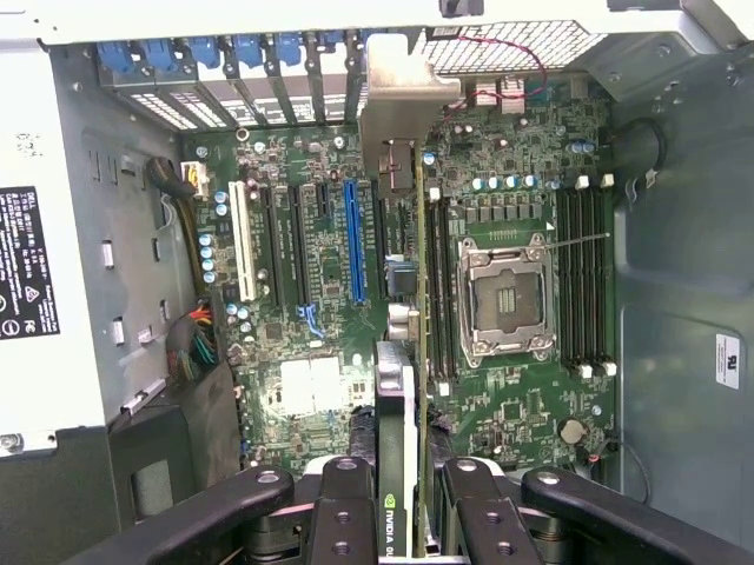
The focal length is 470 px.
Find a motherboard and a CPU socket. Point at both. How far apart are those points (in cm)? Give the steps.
Motherboard: pixel (310, 256), depth ≈ 35.1 cm
CPU socket: pixel (507, 311), depth ≈ 36.6 cm
Gap in the image plane ≈ 15.9 cm
Depth gap = 36.6 − 35.1 = 1.5 cm
Distance = √(gap in the image plane² + depth gap²) = √(15.9² + 1.5²) = 16.0 cm
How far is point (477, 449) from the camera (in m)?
0.380
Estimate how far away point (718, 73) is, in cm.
24.7
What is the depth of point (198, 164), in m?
0.319
